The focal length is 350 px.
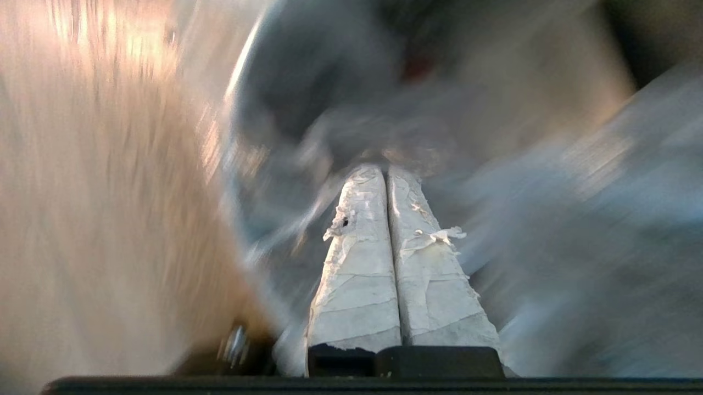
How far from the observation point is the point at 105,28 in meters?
0.479

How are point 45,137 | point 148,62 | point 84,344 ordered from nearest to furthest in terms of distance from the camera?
point 148,62
point 45,137
point 84,344

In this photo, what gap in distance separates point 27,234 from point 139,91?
1.583ft

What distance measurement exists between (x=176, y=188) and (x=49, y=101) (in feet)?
0.829

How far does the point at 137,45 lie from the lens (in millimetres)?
474

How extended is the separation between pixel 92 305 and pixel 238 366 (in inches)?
21.17

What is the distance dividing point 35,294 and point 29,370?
36.2cm

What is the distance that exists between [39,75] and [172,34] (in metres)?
0.274

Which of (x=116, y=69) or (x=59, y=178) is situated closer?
(x=116, y=69)

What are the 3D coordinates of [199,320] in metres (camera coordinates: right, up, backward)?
(-0.287, -0.227, -0.661)

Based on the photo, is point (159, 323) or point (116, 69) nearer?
point (116, 69)

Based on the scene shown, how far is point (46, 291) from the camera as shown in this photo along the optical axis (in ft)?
2.590

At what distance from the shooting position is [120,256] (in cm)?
66.0

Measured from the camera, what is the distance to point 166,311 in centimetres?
68.1

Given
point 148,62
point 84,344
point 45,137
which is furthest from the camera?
point 84,344

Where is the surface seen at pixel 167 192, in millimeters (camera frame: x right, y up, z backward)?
(-294, 11, -561)

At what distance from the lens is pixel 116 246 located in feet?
2.136

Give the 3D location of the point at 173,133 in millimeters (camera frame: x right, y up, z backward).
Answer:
(-260, 96, -512)

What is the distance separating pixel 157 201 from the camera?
22.63 inches

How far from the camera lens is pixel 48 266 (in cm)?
74.9

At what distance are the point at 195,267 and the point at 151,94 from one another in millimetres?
288

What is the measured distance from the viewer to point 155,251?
24.56 inches

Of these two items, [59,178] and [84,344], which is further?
[84,344]
